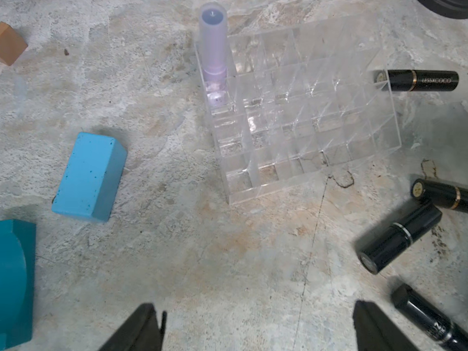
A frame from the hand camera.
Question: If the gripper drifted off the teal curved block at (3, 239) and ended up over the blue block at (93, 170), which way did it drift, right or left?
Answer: right

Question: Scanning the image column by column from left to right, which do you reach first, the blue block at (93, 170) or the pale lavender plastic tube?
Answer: the blue block

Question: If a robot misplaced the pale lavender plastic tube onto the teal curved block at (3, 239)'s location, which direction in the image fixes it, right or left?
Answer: right

